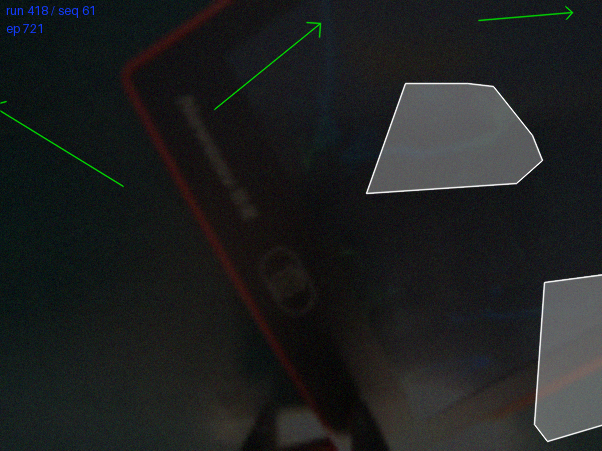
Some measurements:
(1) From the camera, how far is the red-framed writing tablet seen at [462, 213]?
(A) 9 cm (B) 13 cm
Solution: (A) 9 cm
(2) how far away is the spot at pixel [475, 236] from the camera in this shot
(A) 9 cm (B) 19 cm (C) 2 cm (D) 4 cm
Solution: (A) 9 cm
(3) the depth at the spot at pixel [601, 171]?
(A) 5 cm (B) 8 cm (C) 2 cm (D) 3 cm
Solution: (B) 8 cm
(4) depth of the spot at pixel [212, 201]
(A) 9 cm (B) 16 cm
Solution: (A) 9 cm
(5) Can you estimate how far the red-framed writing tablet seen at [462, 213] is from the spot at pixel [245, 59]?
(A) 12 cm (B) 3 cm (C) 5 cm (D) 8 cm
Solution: (D) 8 cm
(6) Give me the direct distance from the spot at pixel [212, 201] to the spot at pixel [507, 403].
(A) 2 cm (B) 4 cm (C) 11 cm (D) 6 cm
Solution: (C) 11 cm
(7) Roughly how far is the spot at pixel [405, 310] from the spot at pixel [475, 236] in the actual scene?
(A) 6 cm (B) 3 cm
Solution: (B) 3 cm
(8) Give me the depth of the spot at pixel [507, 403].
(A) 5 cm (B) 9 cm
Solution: (B) 9 cm
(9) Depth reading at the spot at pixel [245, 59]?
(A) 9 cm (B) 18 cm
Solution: (A) 9 cm
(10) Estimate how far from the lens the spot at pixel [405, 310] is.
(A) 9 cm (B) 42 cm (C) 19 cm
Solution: (A) 9 cm
